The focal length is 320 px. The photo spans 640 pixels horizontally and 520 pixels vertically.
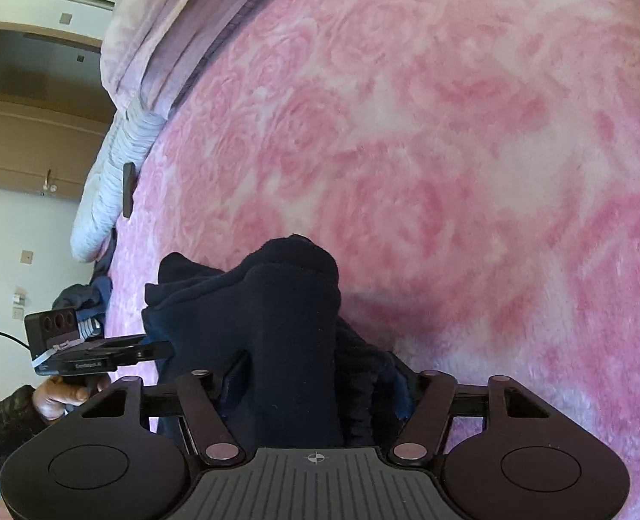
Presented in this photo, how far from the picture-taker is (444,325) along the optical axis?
140 millimetres

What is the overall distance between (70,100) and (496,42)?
3201mm

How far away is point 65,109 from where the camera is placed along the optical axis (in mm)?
1852

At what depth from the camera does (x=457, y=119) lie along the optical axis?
0.154 m

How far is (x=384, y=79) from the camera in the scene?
0.198 metres

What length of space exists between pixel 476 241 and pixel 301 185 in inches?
5.64

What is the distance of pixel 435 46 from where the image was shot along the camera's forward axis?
0.169 m

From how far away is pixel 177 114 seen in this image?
60.3 cm

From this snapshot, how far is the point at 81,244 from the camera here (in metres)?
1.053

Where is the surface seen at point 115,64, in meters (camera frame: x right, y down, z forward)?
(-0.432, -0.434, 0.477)

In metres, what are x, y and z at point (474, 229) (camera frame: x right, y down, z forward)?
(0.074, -0.016, 0.139)

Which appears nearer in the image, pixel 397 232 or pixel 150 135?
pixel 397 232

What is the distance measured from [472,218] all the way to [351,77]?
15.6 cm

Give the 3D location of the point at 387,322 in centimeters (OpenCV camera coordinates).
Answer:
(3.6, 3.3, 16.3)

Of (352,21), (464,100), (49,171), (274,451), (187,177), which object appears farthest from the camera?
(49,171)

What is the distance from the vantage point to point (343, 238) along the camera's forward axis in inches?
7.81

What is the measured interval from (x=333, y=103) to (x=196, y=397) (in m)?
0.231

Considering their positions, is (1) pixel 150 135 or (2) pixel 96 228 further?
(2) pixel 96 228

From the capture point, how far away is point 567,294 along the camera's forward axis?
10.2cm

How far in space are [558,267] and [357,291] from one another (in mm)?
111

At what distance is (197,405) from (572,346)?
13.8cm

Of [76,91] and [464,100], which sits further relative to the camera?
[76,91]

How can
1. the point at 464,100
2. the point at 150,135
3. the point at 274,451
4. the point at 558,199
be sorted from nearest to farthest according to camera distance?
the point at 274,451
the point at 558,199
the point at 464,100
the point at 150,135
